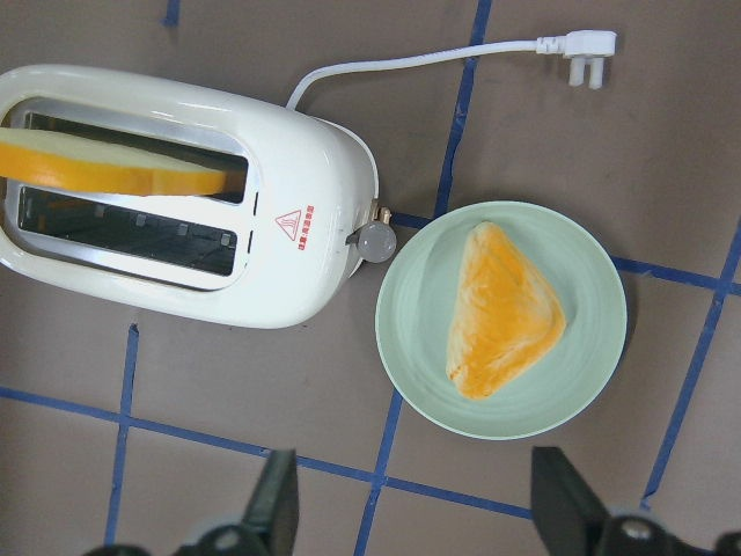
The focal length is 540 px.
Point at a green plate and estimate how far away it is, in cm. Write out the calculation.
Location: (567, 379)
Endpoints: (375, 320), (625, 320)
Size in pixels = 625 - 375 = 250 px
Real size ~ 19.6 cm
Distance from the camera = focal length * real size / size in pixels = 540 * 19.6 / 250 = 42.3 cm
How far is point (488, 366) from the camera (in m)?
0.421
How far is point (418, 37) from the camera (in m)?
0.417
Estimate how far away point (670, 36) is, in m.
0.401
